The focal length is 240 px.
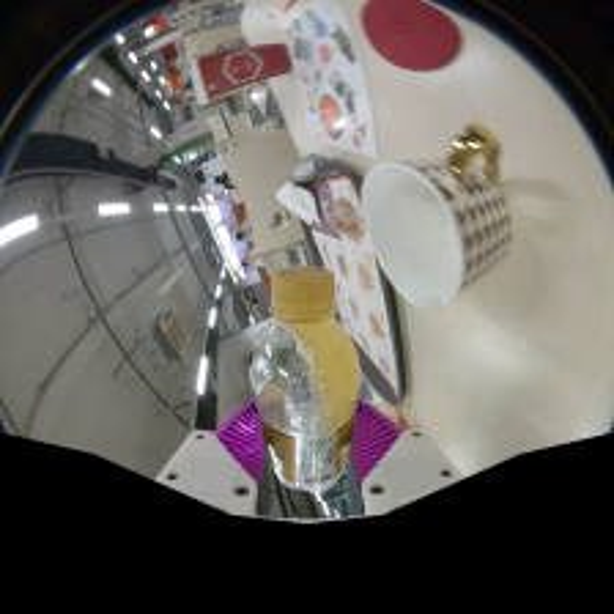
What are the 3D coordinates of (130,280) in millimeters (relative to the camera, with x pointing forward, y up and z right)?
(3670, 480, -3463)

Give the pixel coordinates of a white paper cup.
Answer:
[434, 220]

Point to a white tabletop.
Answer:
[519, 354]

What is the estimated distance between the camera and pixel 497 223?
84 mm

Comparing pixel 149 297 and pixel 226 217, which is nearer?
pixel 149 297

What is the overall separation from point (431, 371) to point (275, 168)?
24.01 inches

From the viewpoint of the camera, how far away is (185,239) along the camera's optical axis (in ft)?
20.553

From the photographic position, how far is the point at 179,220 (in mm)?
6133

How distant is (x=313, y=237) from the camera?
0.483 m

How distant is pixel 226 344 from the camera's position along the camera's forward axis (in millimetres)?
6861

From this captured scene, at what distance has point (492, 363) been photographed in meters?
0.142

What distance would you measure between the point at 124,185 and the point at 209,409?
17.654 feet

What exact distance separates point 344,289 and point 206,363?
4.770m

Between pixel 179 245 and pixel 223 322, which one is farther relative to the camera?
pixel 223 322

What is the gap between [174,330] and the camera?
3832 millimetres

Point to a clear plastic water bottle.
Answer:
[297, 393]

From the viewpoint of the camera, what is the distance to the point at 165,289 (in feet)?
10.806

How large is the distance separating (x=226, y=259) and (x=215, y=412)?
16.166 ft

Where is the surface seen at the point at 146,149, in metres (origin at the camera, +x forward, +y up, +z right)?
(4.158, 4.209, -4.360)

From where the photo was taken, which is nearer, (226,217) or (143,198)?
(143,198)
